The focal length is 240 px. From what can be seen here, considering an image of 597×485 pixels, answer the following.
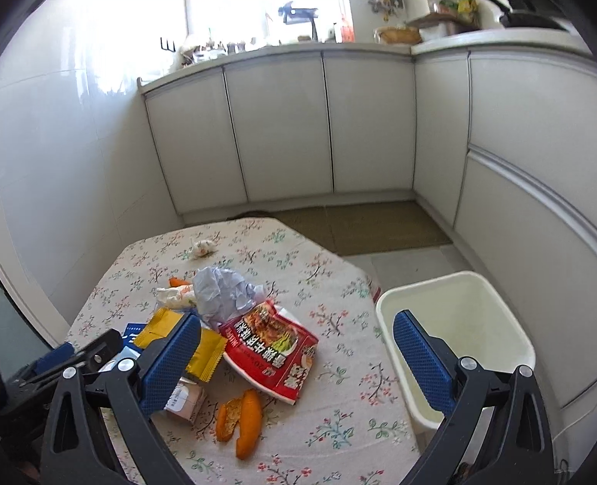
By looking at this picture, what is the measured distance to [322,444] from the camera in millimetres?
175

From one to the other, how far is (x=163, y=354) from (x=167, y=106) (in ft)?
3.610

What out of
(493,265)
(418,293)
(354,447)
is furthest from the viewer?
(493,265)

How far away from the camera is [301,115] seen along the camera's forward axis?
2.844 feet

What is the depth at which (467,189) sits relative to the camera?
2.017 feet

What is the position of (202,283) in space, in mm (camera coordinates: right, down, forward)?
(-110, 46, 253)

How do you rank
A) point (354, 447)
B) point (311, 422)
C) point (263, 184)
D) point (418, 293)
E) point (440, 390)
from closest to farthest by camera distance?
point (440, 390) < point (354, 447) < point (311, 422) < point (418, 293) < point (263, 184)

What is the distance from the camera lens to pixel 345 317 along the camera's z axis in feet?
1.018

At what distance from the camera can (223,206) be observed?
112.1 centimetres

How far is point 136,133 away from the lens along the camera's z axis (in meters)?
0.749

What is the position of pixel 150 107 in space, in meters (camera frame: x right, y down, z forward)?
(-0.665, -0.617, 0.786)

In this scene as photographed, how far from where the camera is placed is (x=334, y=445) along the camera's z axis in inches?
6.72

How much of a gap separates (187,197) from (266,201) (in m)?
0.400

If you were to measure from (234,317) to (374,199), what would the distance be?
995mm

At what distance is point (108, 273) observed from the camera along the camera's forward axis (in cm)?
45.2

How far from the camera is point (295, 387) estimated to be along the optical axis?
0.733 feet

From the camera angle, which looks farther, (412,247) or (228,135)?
(228,135)

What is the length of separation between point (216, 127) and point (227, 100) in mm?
124

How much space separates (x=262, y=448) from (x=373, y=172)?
1065 mm

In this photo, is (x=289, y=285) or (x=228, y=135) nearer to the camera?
(x=289, y=285)

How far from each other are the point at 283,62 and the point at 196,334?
98.3 centimetres

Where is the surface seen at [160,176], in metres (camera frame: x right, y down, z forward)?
(-0.654, -0.315, 0.956)

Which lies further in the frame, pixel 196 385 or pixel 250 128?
pixel 250 128
